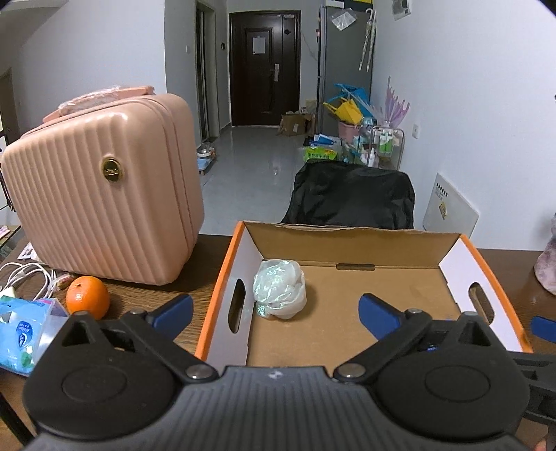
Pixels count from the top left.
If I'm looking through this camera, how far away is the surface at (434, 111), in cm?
approximately 113.0cm

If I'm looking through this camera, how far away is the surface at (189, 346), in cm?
approximately 25.6cm

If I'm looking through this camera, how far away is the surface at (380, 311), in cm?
approximately 11.2cm

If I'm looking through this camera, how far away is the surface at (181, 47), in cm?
approximately 206.4cm

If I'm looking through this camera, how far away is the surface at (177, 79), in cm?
approximately 217.1cm

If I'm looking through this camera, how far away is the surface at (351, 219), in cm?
approximately 104.1cm

